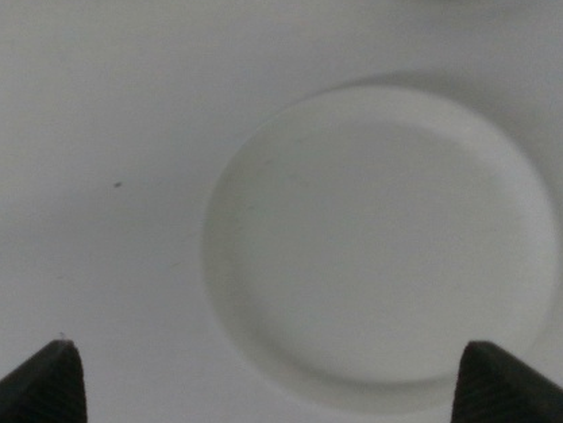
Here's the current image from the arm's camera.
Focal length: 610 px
1. What lateral offset do the fingertips have to make up to be aligned with the white bowl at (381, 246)? Report lengths in centimetres. Round it. Just the number. Positive means left.
-7
2. By how much should the gripper move forward to bring its tips level with the white bowl? Report lengths in centimetres. Round it. Just the number.
22
